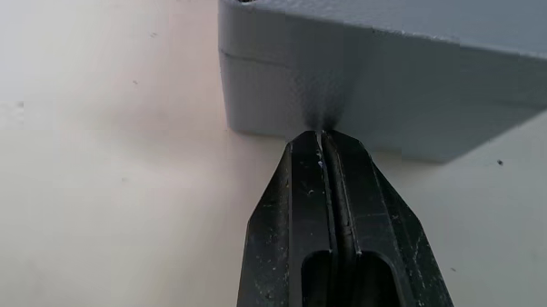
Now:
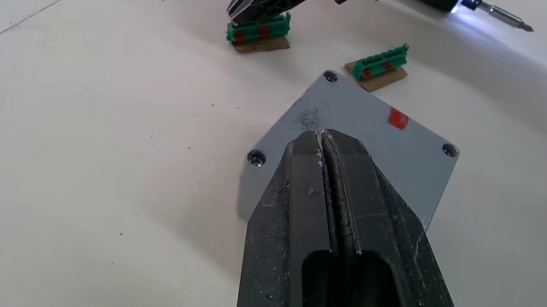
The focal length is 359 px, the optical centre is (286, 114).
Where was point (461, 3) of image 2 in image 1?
out of view
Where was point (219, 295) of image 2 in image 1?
[176, 195]
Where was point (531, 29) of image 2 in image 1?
out of view
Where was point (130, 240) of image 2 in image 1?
[35, 110]
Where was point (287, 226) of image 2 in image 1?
on the gripper
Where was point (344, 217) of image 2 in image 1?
on the gripper
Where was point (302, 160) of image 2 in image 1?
on the gripper
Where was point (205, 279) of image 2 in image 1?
[154, 170]
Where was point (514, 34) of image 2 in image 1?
out of view
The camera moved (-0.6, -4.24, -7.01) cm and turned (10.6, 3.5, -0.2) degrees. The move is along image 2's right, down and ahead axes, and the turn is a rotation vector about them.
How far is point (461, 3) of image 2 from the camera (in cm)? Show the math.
Match in image 1: out of view, so can't triangulate
Depth ≈ 32.6 cm
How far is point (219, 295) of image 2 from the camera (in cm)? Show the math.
Match in image 1: (176, 195)
Lens distortion: small
With the camera's turn undone = (176, 195) rotated by (-10.6, -3.5, 0.2) degrees = (143, 271)
Disparity in x = 143 − 219 = -76 px
Pixels from centre = 143 − 286 = -143 px
Depth = (focal length × move right − pixels from centre × move ahead) ÷ disparity = (359 × (-0.6) − (-143) × (-7.01)) ÷ (-76) = (-215.4 − 1002.43) ÷ (-76) = -1217.83 ÷ (-76) = 16.0 cm
